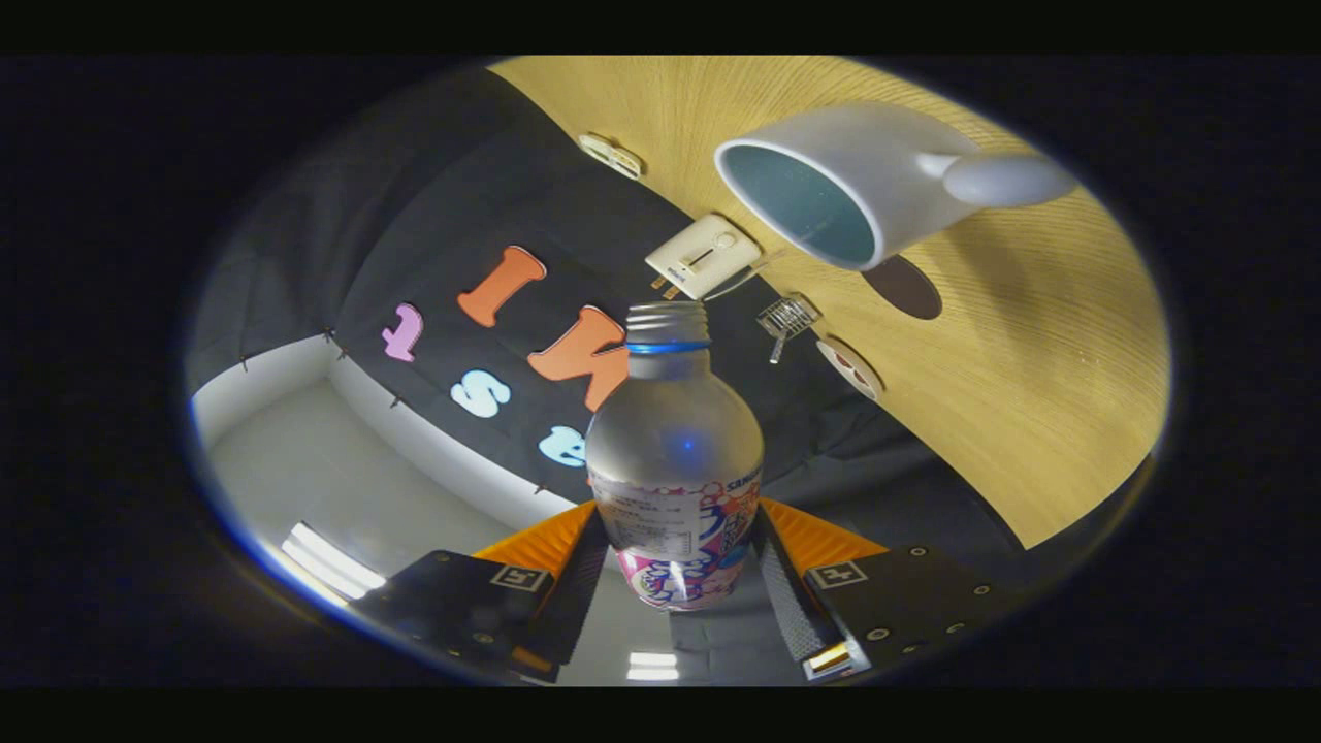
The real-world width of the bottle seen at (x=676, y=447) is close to 0.058 m.
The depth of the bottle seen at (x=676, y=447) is 0.095 m.
